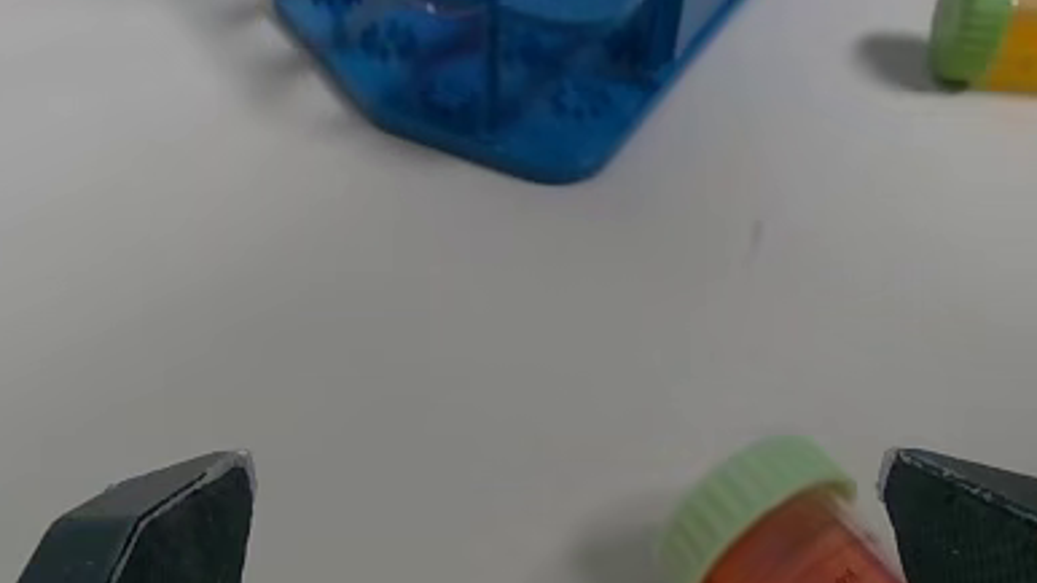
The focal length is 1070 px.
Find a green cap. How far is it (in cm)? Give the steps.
Pixel: (772, 471)
Endpoints: (661, 563), (824, 454)
Size in pixels = sqrt((824 - 661)^2 + (563 - 454)^2) = 196 px
Physical size: about 3.1 cm
Distance = focal length * physical size / size in pixels = 1070 * 3.1 / 196 = 16.9 cm
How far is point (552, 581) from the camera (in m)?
0.18
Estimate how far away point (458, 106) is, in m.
0.28
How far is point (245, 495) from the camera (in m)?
0.10
